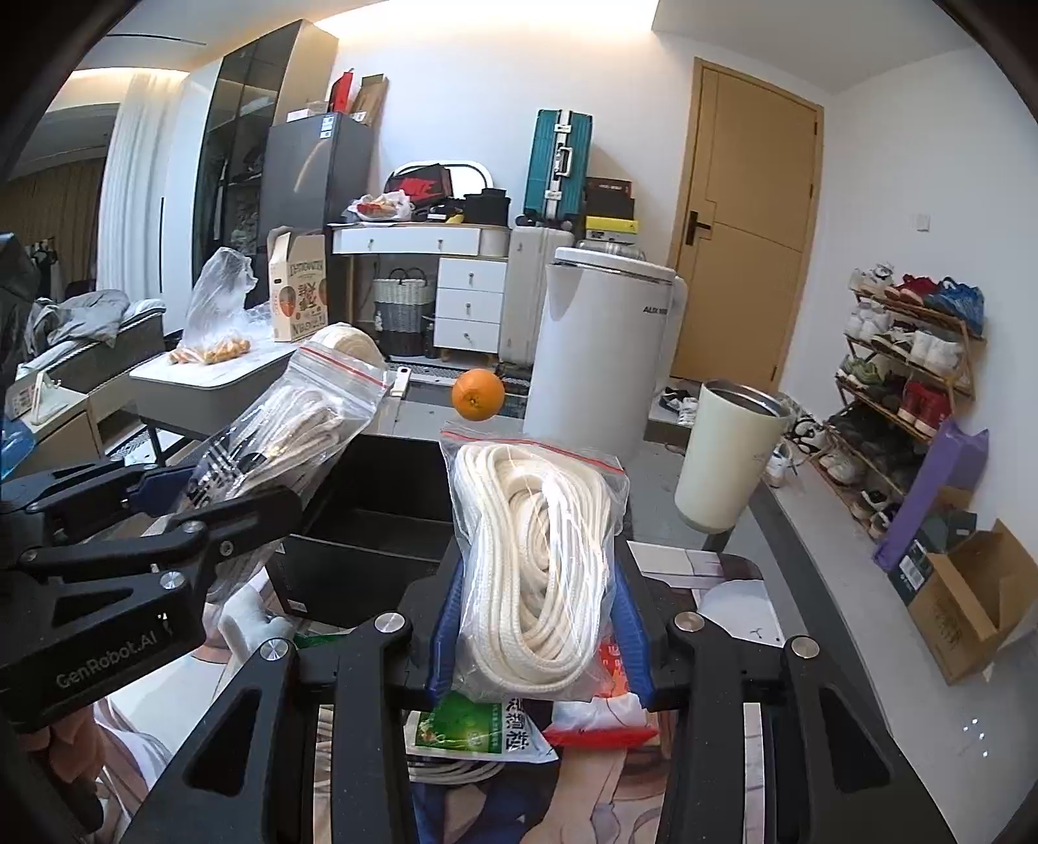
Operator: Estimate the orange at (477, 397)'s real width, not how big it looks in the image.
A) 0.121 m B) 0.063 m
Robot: B
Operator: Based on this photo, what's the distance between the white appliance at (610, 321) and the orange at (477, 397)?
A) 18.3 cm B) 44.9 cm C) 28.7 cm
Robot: A
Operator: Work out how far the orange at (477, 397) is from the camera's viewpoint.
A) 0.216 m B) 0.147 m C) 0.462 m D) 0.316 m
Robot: C
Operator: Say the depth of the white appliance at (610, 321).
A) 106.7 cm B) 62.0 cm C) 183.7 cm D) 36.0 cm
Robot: D
